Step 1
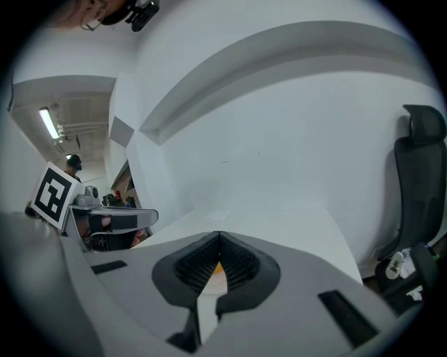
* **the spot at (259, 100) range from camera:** 381 millimetres
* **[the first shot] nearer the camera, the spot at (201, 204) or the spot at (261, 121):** the spot at (261, 121)
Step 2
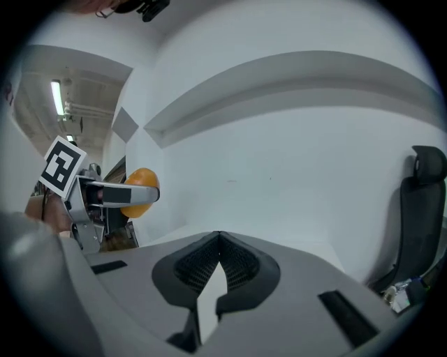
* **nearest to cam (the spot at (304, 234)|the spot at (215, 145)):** the spot at (304, 234)
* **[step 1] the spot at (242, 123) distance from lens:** 446 millimetres
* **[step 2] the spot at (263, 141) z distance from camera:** 412 millimetres
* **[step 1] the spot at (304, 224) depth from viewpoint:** 316 millimetres
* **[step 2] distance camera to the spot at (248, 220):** 464 millimetres
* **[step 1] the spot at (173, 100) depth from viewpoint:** 499 millimetres
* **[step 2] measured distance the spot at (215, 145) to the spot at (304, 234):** 582 millimetres
